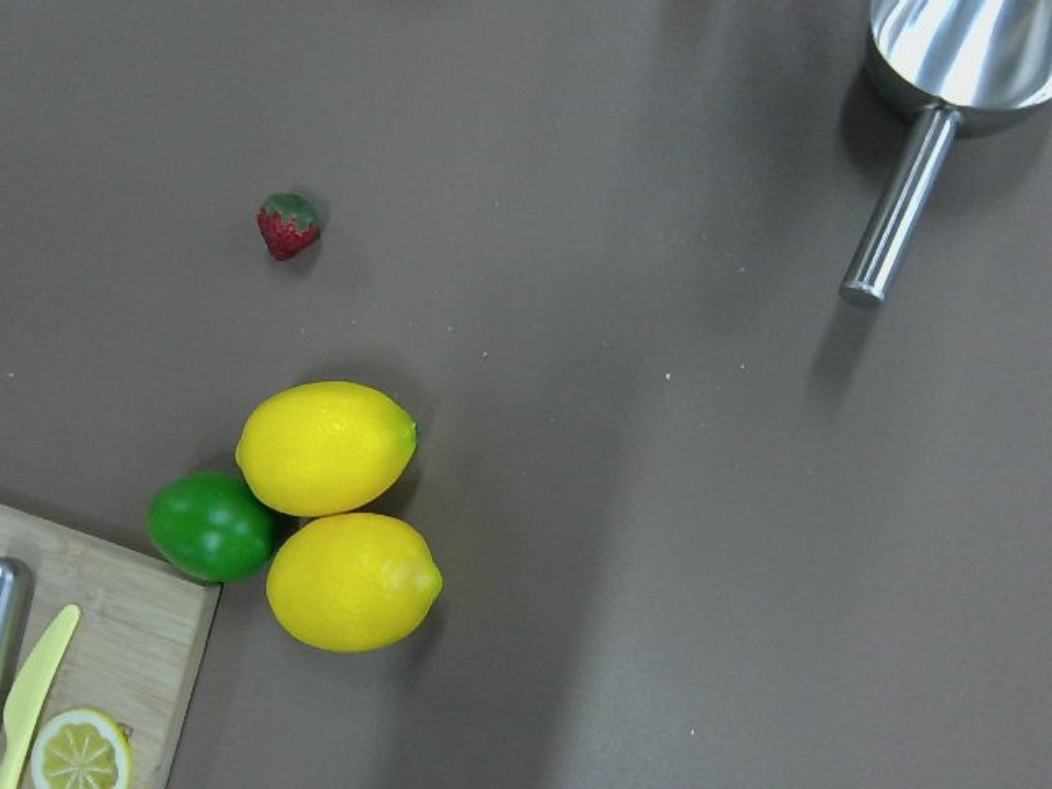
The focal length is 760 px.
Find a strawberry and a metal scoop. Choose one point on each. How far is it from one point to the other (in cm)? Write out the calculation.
Strawberry: pixel (286, 221), depth ≈ 40.6 cm
Metal scoop: pixel (959, 64), depth ≈ 35.5 cm
Difference across the image ≈ 33.6 cm
Depth difference = 40.6 - 35.5 = 5.1 cm
Distance = √(difference across the image² + depth difference²) = √(33.6² + 5.1²) = 34.0 cm
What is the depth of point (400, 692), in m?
0.40
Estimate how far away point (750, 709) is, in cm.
36.8
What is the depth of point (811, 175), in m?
0.39
